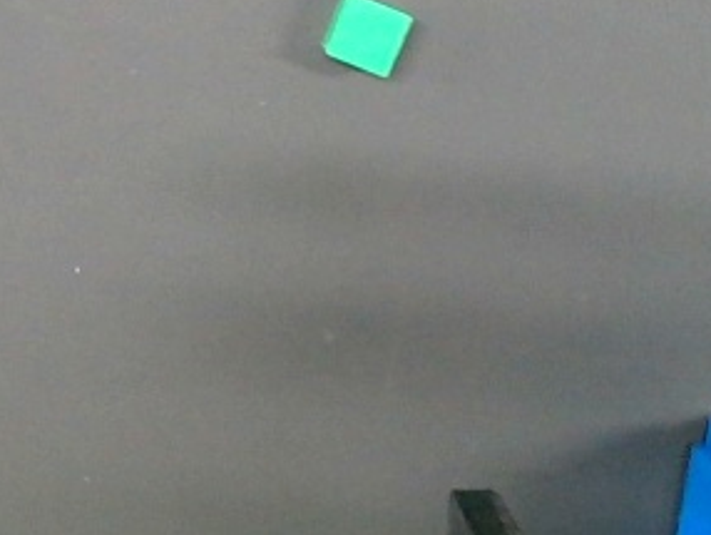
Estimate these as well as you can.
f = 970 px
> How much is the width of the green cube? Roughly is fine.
40 mm
